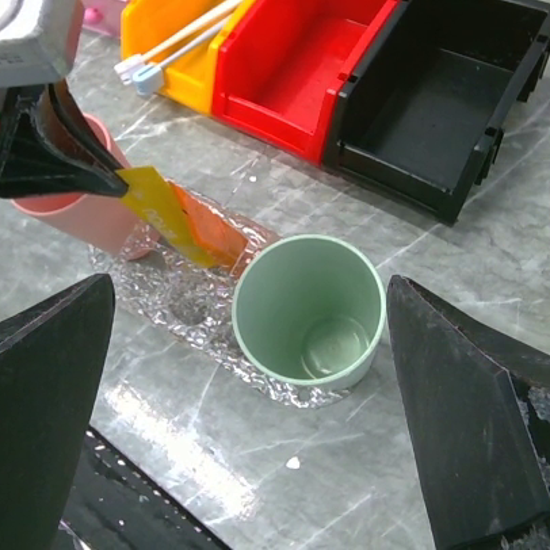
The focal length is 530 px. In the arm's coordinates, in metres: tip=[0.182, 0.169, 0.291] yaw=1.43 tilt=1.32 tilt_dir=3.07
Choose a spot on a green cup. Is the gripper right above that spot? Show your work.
Green cup: pixel (308, 306)
Spot straight below the gripper: (333, 375)
Offset right in the picture ~ -0.029 m
Offset up in the picture ~ 0.063 m
Picture right, in the arm's axes = (cos(yaw), sin(yaw)) = (cos(1.43), sin(1.43)) = (0.140, 0.990)
Picture up, in the arm's axes = (-sin(yaw), cos(yaw)) = (-0.990, 0.140)
Move = offset right * picture right + offset up * picture up = -0.029 * (0.140, 0.990) + 0.063 * (-0.990, 0.140) = (-0.066, -0.020) m
New position = tip + move = (0.182, 0.169) + (-0.066, -0.020) = (0.116, 0.149) m
Distance to move = sqrt((-0.066)**2 + (-0.020)**2) = 0.069 m
Lined up (within 0.02 m)? 0.069 >= 0.02, so no
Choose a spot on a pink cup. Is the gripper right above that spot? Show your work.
Pink cup: pixel (98, 221)
Spot straight below the gripper: (333, 375)
Offset right in the picture ~ -0.176 m
Offset up in the picture ~ 0.122 m
Picture right, in the arm's axes = (cos(yaw), sin(yaw)) = (cos(1.43), sin(1.43)) = (0.140, 0.990)
Picture up, in the arm's axes = (-sin(yaw), cos(yaw)) = (-0.990, 0.140)
Move = offset right * picture right + offset up * picture up = -0.176 * (0.140, 0.990) + 0.122 * (-0.990, 0.140) = (-0.145, -0.157) m
New position = tip + move = (0.182, 0.169) + (-0.145, -0.157) = (0.037, 0.012) m
Distance to move = sqrt((-0.145)**2 + (-0.157)**2) = 0.214 m
Lined up (within 0.02 m)? 0.214 >= 0.02, so no
